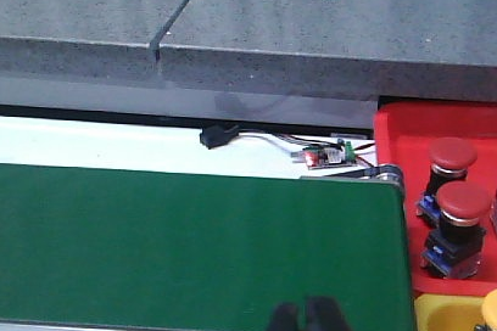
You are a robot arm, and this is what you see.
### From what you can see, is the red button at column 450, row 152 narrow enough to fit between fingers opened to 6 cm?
Yes

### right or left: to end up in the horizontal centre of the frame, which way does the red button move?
left

